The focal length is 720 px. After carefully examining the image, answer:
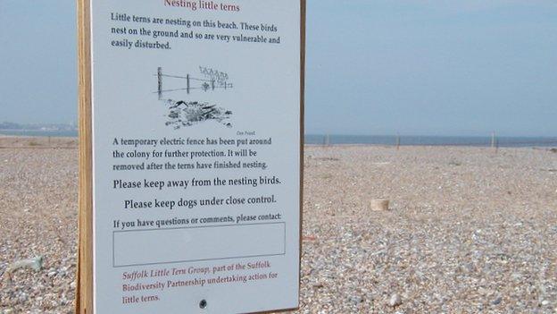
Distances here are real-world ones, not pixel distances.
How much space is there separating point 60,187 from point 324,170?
8648 millimetres

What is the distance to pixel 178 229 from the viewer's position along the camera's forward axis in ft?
10.7

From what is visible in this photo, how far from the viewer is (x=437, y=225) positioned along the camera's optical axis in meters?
10.6

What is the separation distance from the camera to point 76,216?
11711 millimetres

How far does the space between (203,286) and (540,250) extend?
19.8 ft

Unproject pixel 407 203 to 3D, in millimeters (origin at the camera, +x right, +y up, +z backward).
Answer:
(2532, -911, -14094)

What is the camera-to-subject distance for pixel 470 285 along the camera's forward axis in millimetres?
6730

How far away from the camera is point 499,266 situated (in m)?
7.45

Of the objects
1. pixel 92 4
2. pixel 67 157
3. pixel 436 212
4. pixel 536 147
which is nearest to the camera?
pixel 92 4

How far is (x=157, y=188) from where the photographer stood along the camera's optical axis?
321cm

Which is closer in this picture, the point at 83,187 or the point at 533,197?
the point at 83,187

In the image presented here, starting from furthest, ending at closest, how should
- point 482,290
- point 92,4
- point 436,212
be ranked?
1. point 436,212
2. point 482,290
3. point 92,4

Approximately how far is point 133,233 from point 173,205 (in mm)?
217

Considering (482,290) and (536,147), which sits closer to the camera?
(482,290)

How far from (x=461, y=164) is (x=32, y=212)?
64.2ft

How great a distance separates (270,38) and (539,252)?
5873 millimetres

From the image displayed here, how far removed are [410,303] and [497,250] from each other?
251 centimetres

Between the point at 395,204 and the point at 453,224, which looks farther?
the point at 395,204

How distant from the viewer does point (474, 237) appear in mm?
9336

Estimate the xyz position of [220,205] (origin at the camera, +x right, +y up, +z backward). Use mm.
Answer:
(-273, -225, -3348)

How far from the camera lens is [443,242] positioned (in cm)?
886

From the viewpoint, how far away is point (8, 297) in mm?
6254

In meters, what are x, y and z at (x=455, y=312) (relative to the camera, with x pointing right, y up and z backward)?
(1.47, -1.29, -5.97)
